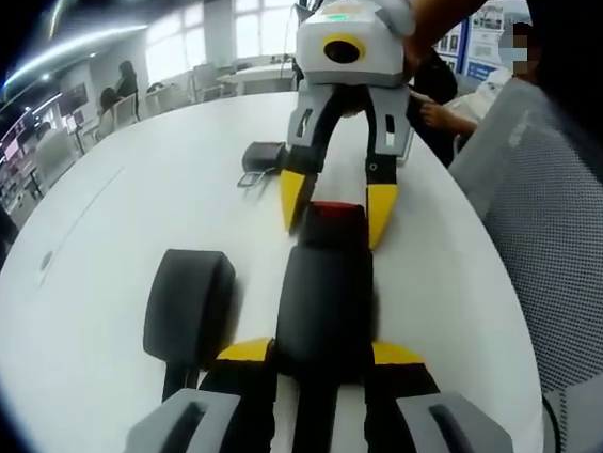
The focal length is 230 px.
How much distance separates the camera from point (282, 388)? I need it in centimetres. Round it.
10 centimetres.
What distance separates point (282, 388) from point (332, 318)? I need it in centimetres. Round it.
5 centimetres.
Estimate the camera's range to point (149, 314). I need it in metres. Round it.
0.11 metres.
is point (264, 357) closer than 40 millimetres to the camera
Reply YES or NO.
NO.
